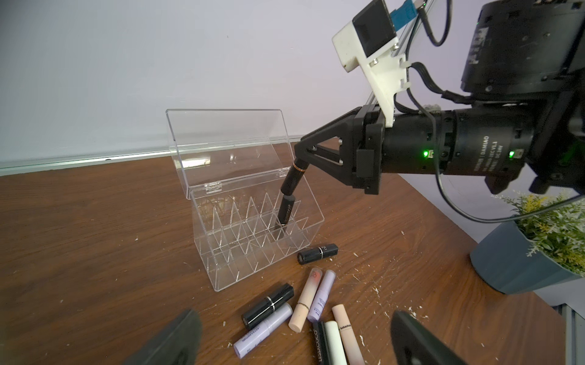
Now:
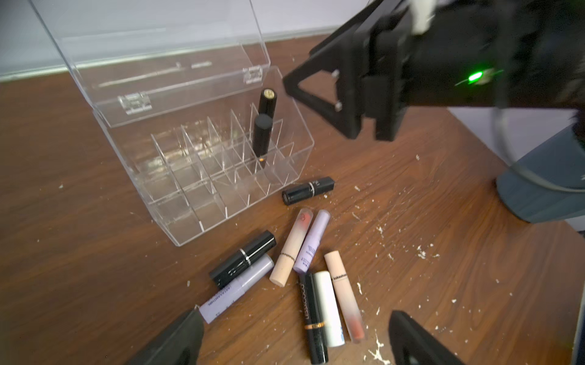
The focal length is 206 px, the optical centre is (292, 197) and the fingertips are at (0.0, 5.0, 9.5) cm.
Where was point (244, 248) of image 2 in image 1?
[270, 296]
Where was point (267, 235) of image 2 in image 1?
[287, 286]
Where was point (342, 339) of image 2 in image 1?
out of view
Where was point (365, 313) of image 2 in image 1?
[368, 363]
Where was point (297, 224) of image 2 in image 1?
[310, 279]
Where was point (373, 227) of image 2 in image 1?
[370, 287]
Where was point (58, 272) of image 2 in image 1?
[128, 306]
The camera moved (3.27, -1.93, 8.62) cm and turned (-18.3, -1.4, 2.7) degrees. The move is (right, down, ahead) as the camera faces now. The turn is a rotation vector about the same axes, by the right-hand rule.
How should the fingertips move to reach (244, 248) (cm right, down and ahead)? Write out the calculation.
Match in image 1: (270, 296)
Lens distortion: small
Without the rotation = (270, 296) rotated by (18.3, 1.4, -2.7) degrees = (280, 224)
Parallax in x = 280 - 244 = 36 px
Pixels from centre = 280 - 292 = -12 px
Depth = (focal length × move right - pixels from centre × move ahead) / parallax = (206 × 3.27 - (-12) × 8.62) / 36 = (673.62 - (-103.44)) / 36 = 777.06 / 36 = 21.6 cm
Right of the camera ≈ -5.0 cm
Down from the camera ≈ 5.0 cm
From the fingertips = (right, down, depth) - fingertips = (-5.0, 5.0, 21.6) - (0.0, 5.0, 9.5) = (-5.0, 0.0, 12.1) cm
If I closed now, would that point be between the fingertips? no
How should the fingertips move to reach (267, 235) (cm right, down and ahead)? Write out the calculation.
Match in image 1: (287, 286)
Lens distortion: small
Without the rotation = (287, 286) rotated by (18.3, 1.4, -2.7) degrees = (295, 215)
Parallax in x = 295 - 267 = 28 px
Pixels from centre = 295 - 292 = 3 px
Depth = (focal length × move right - pixels from centre × move ahead) / parallax = (206 × 3.27 - 3 × 8.62) / 28 = (673.62 - 25.86) / 28 = 647.76 / 28 = 23.1 cm
Right of the camera ≈ -2.9 cm
Down from the camera ≈ 3.9 cm
From the fingertips = (right, down, depth) - fingertips = (-2.9, 3.9, 23.1) - (0.0, 5.0, 9.5) = (-2.9, -1.1, 13.6) cm
If I closed now, would that point be between the fingertips? no
